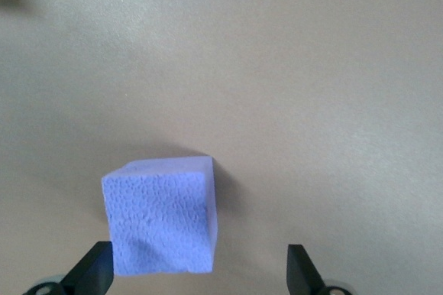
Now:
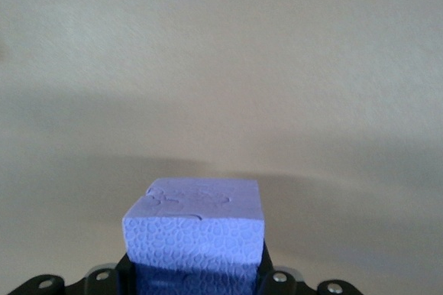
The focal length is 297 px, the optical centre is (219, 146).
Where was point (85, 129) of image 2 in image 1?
[104, 139]
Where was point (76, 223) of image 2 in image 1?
[46, 234]
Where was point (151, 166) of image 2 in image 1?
hidden
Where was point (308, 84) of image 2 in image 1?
[357, 193]
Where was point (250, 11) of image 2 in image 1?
[334, 97]
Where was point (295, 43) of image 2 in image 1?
[363, 149]
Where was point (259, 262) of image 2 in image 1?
on the gripper
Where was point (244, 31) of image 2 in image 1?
[318, 114]
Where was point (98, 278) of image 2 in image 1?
on the gripper
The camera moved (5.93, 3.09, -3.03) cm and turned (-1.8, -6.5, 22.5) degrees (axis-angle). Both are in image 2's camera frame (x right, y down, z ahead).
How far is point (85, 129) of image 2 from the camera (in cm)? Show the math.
In image 1: (104, 139)
Lens distortion: small
Without the rotation = (104, 139) rotated by (1.8, 6.5, -22.5) degrees = (145, 167)
Shift in x = 145 - 85 = 60 px
Pixels from centre = 145 - 219 = -74 px
Depth = (focal length · move right - pixels from centre · move ahead) / shift = (297 · 5.93 - (-74) · (-3.03)) / 60 = (1761.21 - 224.22) / 60 = 1536.99 / 60 = 25.6 cm
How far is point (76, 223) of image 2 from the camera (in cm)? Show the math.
In image 1: (46, 234)
Lens distortion: small
Without the rotation = (46, 234) rotated by (1.8, 6.5, -22.5) degrees = (131, 270)
Shift in x = 131 - 76 = 55 px
Pixels from centre = 131 - 219 = -88 px
Depth = (focal length · move right - pixels from centre · move ahead) / shift = (297 · 5.93 - (-88) · (-3.03)) / 55 = (1761.21 - 266.64) / 55 = 1494.57 / 55 = 27.2 cm
